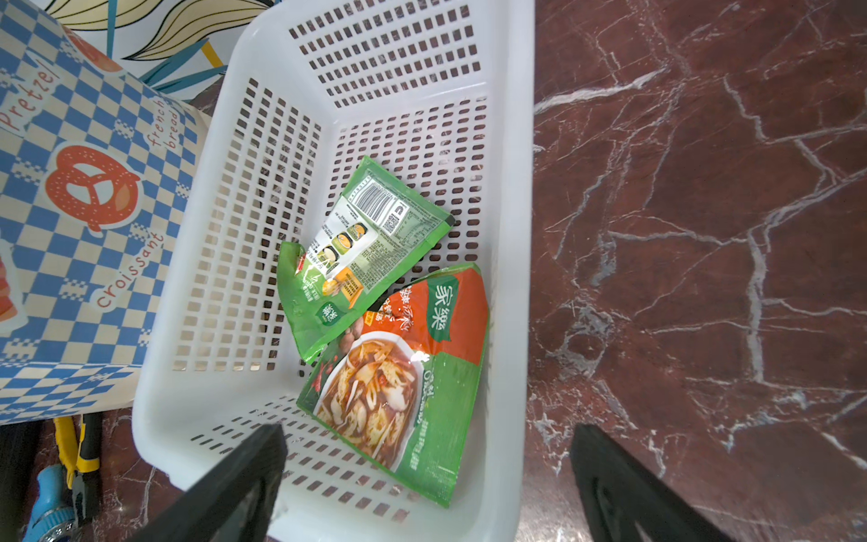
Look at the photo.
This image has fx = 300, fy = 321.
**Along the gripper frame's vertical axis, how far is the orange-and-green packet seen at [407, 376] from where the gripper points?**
Down by 0.058 meters

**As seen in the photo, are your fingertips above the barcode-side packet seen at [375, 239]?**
No

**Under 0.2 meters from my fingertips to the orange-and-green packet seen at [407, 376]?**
Yes

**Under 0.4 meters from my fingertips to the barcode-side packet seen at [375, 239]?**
Yes

